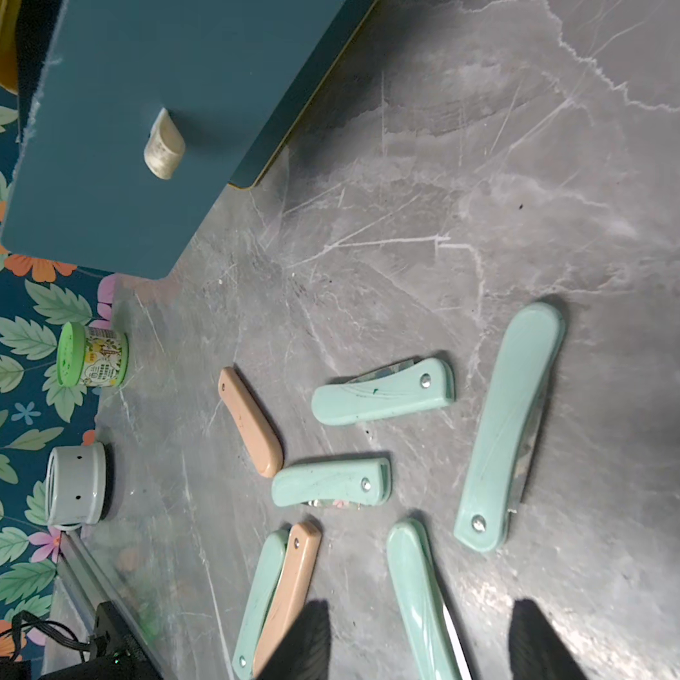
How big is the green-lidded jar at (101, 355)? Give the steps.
True span ≈ 8.1 cm
Edge pixels: (57, 354), (127, 356)
Span in pixels = sqrt((127 - 57)^2 + (356 - 354)^2) = 70 px
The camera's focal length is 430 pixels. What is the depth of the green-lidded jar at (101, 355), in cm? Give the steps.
Distance = focal length * true span / span in pixels = 430 * 8.1 / 70 = 49.8 cm
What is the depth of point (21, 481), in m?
0.579
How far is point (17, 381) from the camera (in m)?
0.565
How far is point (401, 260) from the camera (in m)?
0.229
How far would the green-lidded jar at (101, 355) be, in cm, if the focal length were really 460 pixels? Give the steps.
Distance = focal length * true span / span in pixels = 460 * 8.1 / 70 = 53.2 cm
